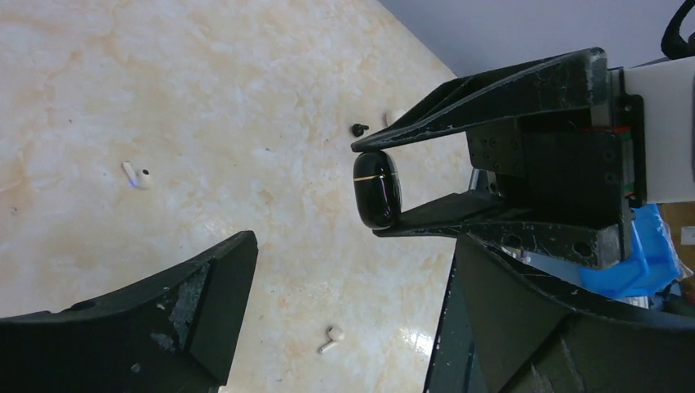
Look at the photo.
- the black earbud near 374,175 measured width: 24 mm
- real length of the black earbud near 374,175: 42 mm
